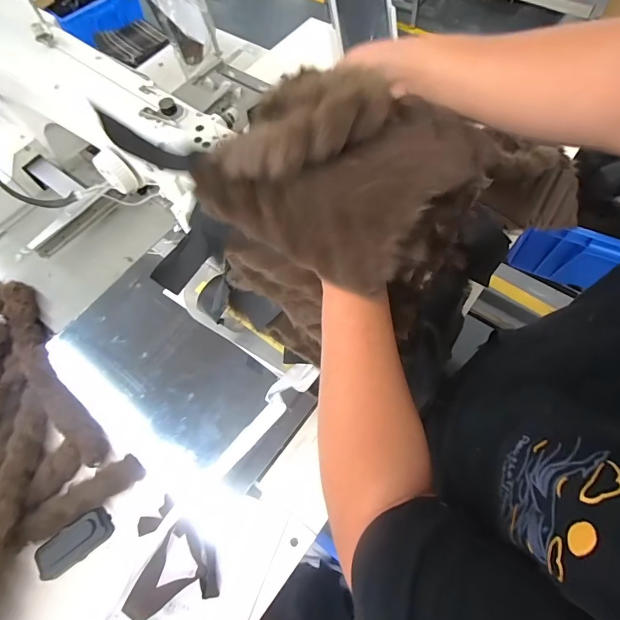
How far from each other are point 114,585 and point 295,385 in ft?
1.227

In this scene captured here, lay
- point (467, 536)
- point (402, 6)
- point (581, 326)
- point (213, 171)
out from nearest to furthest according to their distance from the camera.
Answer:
point (467, 536) → point (581, 326) → point (213, 171) → point (402, 6)

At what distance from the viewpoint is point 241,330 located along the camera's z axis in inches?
27.13

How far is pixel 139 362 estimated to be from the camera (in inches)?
27.00

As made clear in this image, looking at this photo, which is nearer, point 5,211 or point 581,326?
point 581,326

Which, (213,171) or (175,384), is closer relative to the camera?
(213,171)

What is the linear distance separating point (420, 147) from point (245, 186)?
182mm

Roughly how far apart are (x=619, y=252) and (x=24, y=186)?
4.063 feet

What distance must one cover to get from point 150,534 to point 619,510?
1.941 ft

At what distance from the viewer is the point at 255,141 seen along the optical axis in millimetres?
383

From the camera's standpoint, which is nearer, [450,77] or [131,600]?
[450,77]

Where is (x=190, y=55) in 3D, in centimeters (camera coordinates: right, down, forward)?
(-33.8, -72.1, 111.6)

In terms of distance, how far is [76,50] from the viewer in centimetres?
65.9

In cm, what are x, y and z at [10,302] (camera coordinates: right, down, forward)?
(-54.6, -1.3, 71.6)

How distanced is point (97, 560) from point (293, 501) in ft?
0.955

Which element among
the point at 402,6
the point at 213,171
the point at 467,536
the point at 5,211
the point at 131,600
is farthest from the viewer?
the point at 402,6

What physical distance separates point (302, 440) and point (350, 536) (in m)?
0.336

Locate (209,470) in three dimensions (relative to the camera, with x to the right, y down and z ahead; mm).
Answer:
(-156, 249, 608)

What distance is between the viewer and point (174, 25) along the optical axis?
42.04 inches

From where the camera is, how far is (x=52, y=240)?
74.5 cm

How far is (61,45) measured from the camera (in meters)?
0.661

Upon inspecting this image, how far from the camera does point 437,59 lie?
0.416 m

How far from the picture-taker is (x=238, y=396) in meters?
0.647
